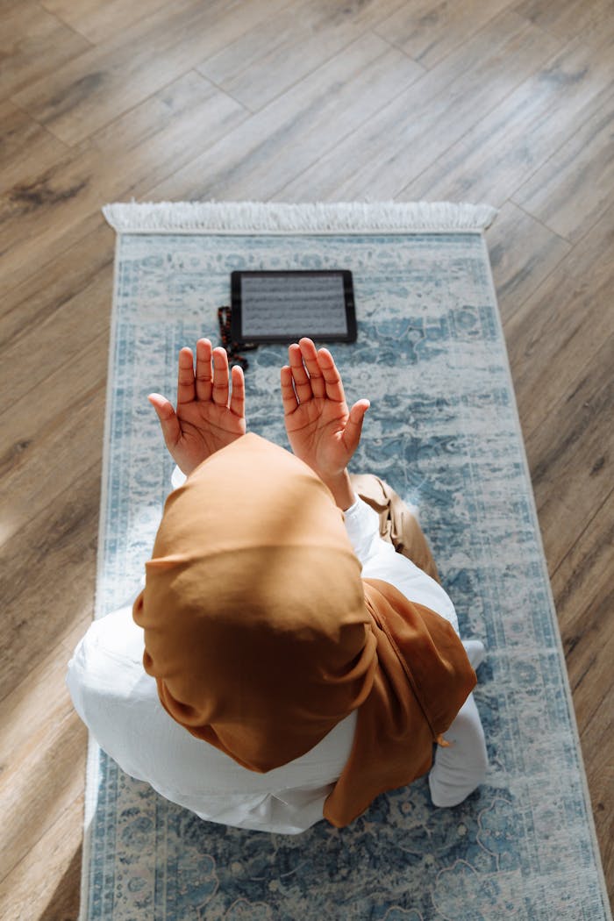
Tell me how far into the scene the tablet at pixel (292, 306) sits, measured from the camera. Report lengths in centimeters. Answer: 210.4 cm.
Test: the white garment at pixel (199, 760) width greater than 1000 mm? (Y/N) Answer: N.
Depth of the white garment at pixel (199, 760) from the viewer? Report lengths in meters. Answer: 1.423 m.
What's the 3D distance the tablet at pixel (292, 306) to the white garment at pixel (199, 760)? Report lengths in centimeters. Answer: 95.3 cm.
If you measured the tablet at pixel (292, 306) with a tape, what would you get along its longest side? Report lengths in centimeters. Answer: 22.4 cm.
